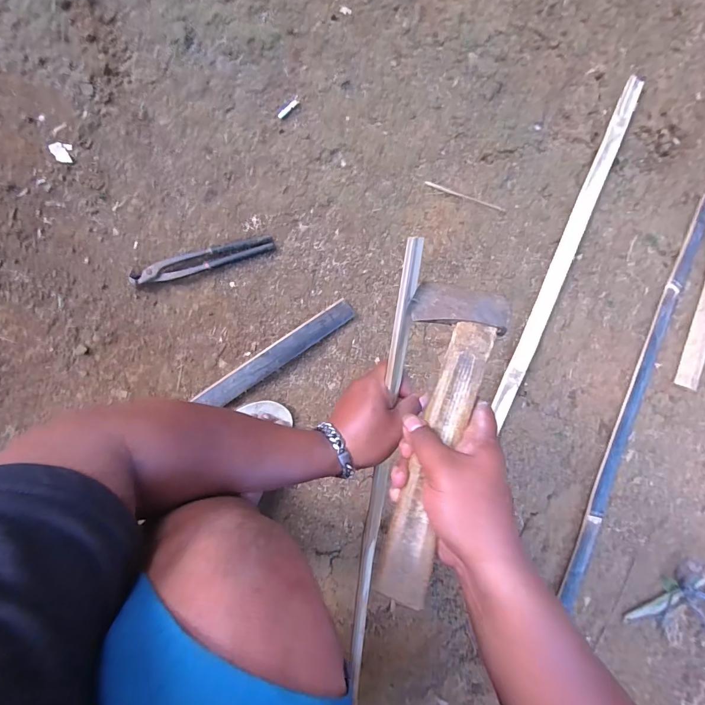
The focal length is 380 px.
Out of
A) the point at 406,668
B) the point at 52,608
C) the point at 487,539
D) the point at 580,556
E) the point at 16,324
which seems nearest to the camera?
the point at 52,608

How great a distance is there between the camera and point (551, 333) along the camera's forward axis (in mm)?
734

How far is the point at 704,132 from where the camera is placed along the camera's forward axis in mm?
826

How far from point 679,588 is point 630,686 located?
209 mm

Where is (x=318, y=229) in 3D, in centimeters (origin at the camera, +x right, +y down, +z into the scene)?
(-6.1, -20.3, 62.6)

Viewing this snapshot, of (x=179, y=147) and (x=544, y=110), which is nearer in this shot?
(x=179, y=147)

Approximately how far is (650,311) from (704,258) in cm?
16.7

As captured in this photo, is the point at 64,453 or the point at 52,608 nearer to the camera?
the point at 52,608

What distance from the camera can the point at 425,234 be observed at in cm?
67.4

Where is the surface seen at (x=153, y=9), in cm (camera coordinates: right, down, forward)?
(-30.7, -52.5, 55.5)

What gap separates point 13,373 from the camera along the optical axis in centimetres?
50.1

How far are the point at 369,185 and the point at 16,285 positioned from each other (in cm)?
55.5

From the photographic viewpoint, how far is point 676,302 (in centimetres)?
80.7

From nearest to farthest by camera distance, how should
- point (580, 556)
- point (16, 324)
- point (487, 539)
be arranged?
1. point (487, 539)
2. point (16, 324)
3. point (580, 556)

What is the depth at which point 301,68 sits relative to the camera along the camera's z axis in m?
0.627

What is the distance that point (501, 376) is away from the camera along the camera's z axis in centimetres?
69.9

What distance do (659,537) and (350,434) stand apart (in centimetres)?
77.8

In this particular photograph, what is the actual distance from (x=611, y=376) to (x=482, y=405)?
1.871ft

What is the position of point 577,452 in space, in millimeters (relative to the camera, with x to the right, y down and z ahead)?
(412, 185, 756)

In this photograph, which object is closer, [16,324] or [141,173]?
[16,324]

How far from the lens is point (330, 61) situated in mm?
637

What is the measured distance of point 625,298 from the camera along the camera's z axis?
781 mm

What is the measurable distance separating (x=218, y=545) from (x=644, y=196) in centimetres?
96.0
